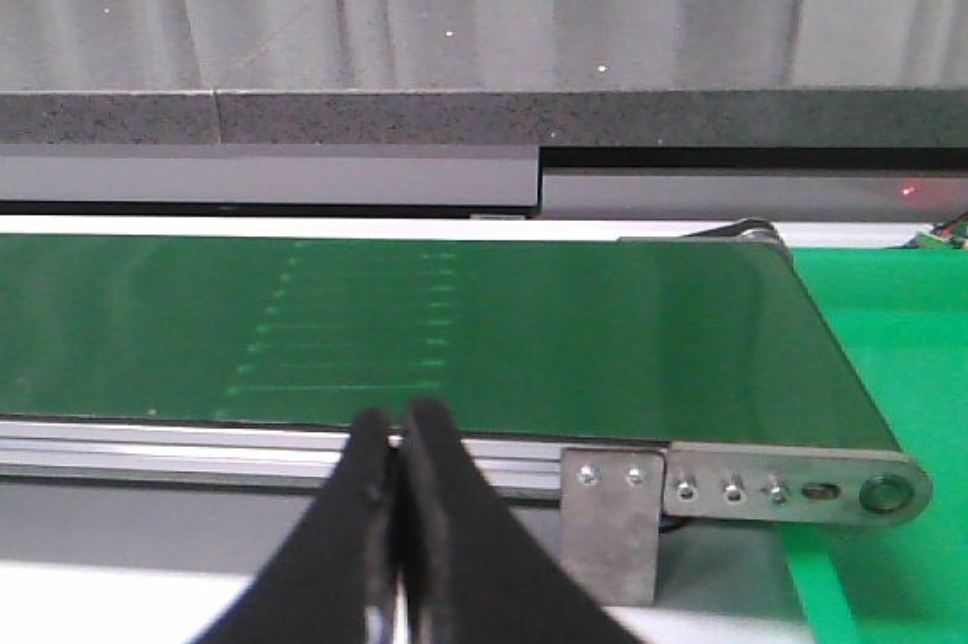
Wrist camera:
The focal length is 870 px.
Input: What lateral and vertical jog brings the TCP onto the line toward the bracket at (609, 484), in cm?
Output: 6.9 cm right and 10.9 cm down
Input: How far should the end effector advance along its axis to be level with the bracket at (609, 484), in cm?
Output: approximately 14.4 cm
